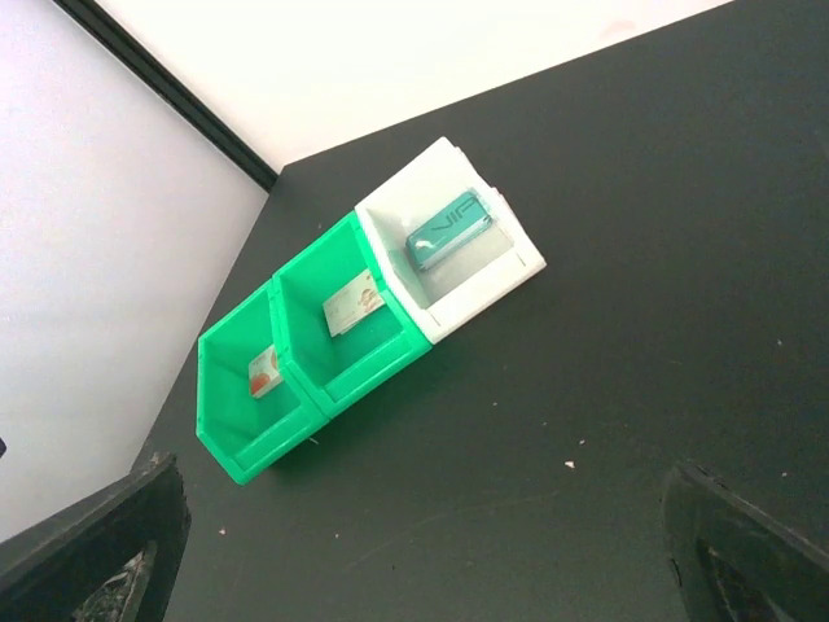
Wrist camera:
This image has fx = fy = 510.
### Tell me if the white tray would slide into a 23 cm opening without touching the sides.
yep

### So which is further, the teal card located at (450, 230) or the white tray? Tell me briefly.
The teal card, I'd say.

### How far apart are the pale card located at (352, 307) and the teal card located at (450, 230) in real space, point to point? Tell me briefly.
~13.7 cm

